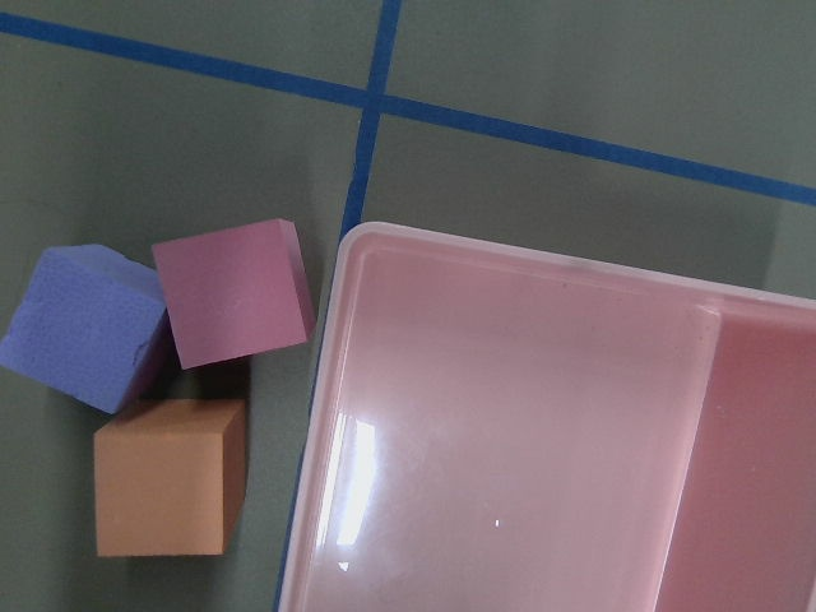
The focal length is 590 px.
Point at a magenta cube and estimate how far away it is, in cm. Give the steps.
Pixel: (233, 283)
Opposite edges: (222, 230), (249, 354)
Span in the image = √((249 - 222)² + (354 - 230)²) = 127 px
Actual span ≈ 5.8 cm
Distance from the camera = focal length × actual span / span in the image = 590 × 5.8 / 127 = 26.9 cm
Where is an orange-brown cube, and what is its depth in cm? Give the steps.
Pixel: (171, 455)
Opposite edges: (170, 400), (170, 553)
Span in the image = 553 - 400 = 153 px
Actual span ≈ 7.9 cm
Distance from the camera = focal length × actual span / span in the image = 590 × 7.9 / 153 = 30.5 cm
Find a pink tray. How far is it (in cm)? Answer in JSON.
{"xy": [548, 432], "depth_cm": 35.3}
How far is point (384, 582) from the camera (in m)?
0.355
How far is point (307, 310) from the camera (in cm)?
30.5
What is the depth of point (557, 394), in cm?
35.1
